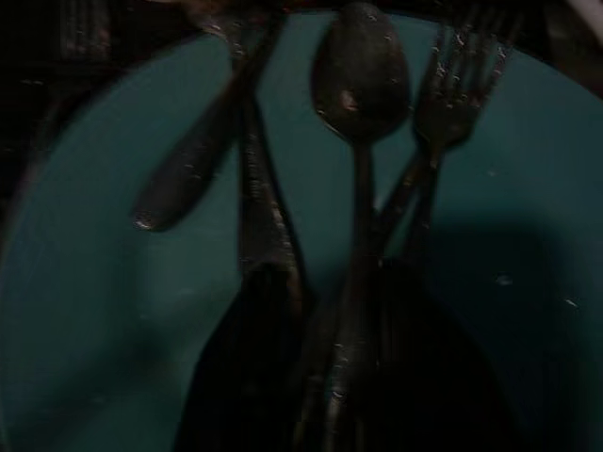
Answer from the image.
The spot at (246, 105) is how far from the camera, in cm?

approximately 15.0 centimetres

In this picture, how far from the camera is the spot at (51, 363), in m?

approximately 0.104 metres

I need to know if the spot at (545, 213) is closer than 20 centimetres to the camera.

yes

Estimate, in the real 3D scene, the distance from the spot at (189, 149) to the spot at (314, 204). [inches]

approximately 2.0 inches

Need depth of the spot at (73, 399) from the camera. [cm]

approximately 10.1 centimetres

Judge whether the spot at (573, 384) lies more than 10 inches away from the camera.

no

